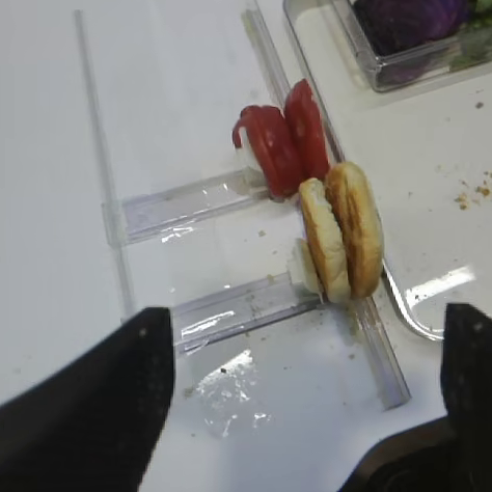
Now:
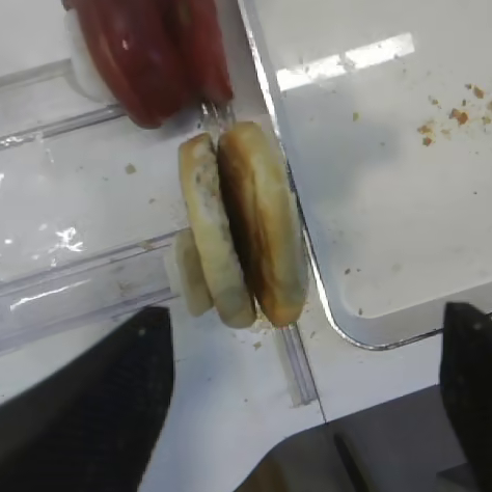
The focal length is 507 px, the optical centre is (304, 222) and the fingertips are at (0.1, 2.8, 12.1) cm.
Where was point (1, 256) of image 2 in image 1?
[175, 291]
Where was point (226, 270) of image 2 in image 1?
[333, 229]
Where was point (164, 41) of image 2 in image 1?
[291, 144]
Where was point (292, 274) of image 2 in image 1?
[374, 222]
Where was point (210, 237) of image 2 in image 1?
[321, 211]
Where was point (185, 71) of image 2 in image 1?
[301, 161]
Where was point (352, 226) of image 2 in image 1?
[417, 264]
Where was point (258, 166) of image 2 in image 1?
[349, 171]
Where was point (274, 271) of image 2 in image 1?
[361, 225]
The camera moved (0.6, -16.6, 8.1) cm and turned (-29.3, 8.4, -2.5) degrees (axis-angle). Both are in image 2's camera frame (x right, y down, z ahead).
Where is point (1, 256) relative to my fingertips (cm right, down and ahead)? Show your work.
Same point in image 1: (175, 291)
Lens distortion: small
Corrected for the turn = (175, 291) rotated by (29.3, -8.4, 2.5) degrees = (81, 9)
Shift in y = 9 − 256 = -247 px
Pixels from centre = 9 − 222 = -213 px
Depth = (focal length × move down − pixels from centre × move ahead) ÷ shift = (507 × (-16.6) − (-213) × 8.1) ÷ (-247) = (-8416.2 − (-1725.3)) ÷ (-247) = -6690.9 ÷ (-247) = 27.1 cm
Right of the camera ≈ -16.0 cm
Down from the camera ≈ 1.8 cm
Offset = (right, down, depth) − fingertips = (-16.0, 1.8, 27.1) − (0.1, 2.8, 12.1) = (-16.1, -1.0, 15.0) cm
Would closing now pinch that exact spot? no
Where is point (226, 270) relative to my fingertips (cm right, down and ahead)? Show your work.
Same point in image 1: (333, 229)
Lens distortion: small
Corrected for the turn = (333, 229) rotated by (29.3, -8.4, 2.5) degrees = (262, -54)
Shift in y = -54 − 270 = -324 px
Pixels from centre = -54 − 222 = -276 px
Depth = (focal length × move down − pixels from centre × move ahead) ÷ shift = (507 × (-16.6) − (-276) × 8.1) ÷ (-324) = (-8416.2 − (-2235.6)) ÷ (-324) = -6180.6 ÷ (-324) = 19.1 cm
Right of the camera = (x − centre x) × depth ÷ focal length = (226 − 304) × 19.1 ÷ 507 = -2.9 cm
Down from the camera = (y − centre y) × depth ÷ focal length = (270 − 222) × 19.1 ÷ 507 = 1.8 cm
Offset = (right, down, depth) − fingertips = (-2.9, 1.8, 19.1) − (0.1, 2.8, 12.1) = (-3.0, -1.0, 7.0) cm
Would closing now pinch that exact spot? no
